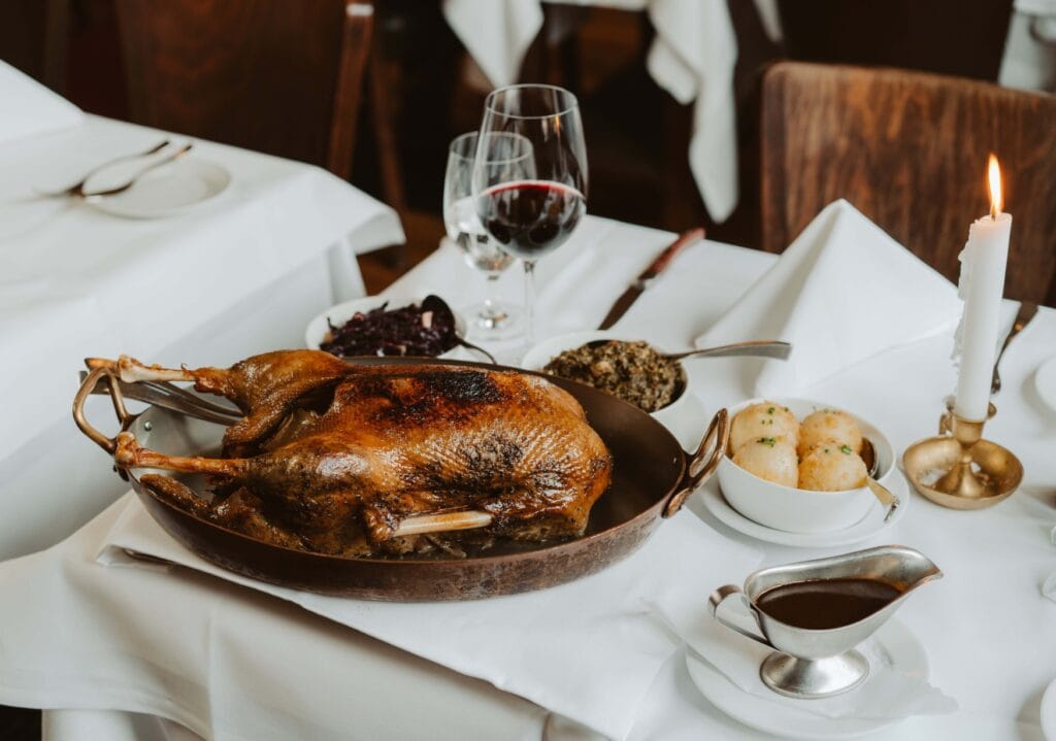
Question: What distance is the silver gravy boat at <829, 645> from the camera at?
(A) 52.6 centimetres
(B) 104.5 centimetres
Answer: B

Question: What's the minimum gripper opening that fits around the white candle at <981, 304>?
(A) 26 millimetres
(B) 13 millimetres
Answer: A

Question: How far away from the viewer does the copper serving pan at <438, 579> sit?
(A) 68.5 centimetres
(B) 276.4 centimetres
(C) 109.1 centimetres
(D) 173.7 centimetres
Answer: C

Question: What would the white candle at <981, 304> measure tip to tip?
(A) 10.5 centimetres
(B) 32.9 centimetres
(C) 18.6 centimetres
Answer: C

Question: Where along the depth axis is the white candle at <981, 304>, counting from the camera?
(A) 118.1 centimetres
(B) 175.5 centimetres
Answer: A

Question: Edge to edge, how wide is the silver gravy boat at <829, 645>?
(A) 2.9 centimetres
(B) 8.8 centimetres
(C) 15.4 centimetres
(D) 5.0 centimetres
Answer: B

